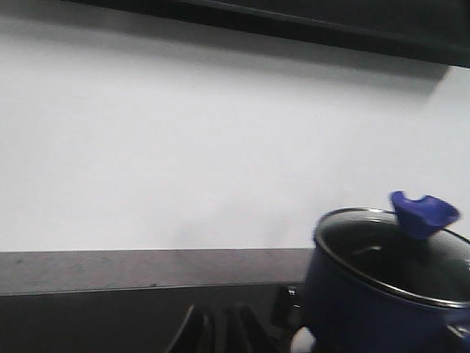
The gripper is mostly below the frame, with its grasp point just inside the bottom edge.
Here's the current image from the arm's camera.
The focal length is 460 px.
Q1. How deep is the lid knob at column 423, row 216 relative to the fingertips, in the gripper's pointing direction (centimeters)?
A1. roughly 26.2 centimeters

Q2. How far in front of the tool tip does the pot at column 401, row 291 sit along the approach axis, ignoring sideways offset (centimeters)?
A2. roughly 20.8 centimeters

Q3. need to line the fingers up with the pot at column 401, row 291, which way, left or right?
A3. right

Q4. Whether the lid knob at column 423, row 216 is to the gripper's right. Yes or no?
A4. yes

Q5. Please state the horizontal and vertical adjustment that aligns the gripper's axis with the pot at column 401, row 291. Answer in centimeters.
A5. right by 13.8 centimeters, then down by 11.1 centimeters

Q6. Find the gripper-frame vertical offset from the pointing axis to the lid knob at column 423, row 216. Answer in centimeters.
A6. down by 7.2 centimeters

